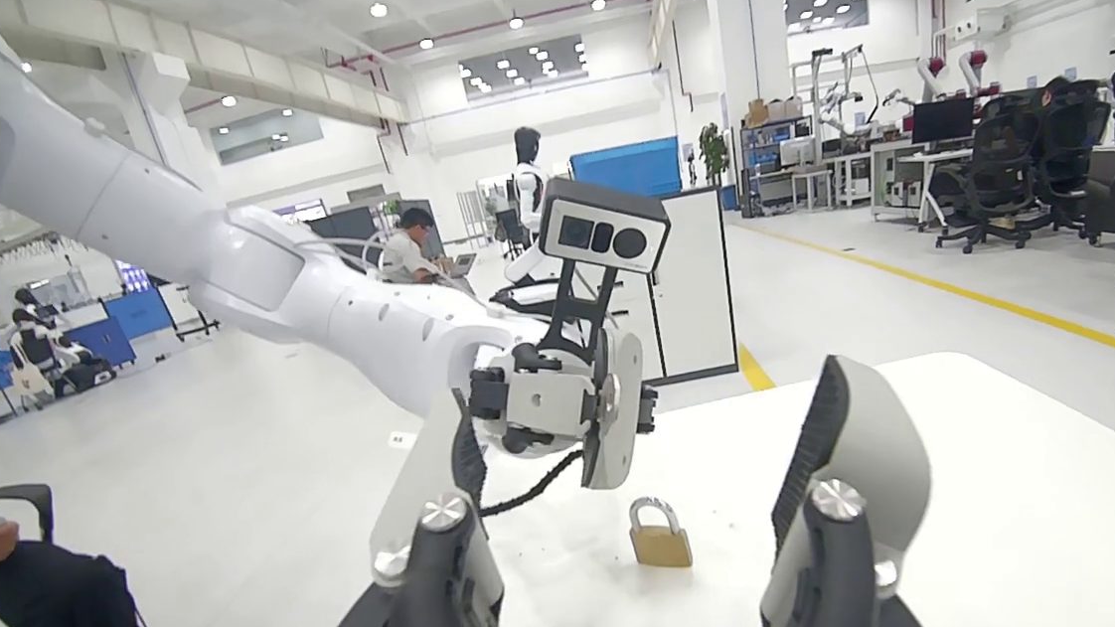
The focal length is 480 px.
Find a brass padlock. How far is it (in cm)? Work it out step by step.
Position in the image: (660, 547)
Edge pixels: (630, 532), (685, 532)
Apparent size = 685 − 630 = 55 px
Actual size ≈ 4.3 cm
Distance from the camera = focal length × actual size ÷ apparent size = 480 × 4.3 ÷ 55 = 37.5 cm
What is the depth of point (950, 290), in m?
2.714
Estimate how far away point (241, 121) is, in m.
5.713
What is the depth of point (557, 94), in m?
6.073
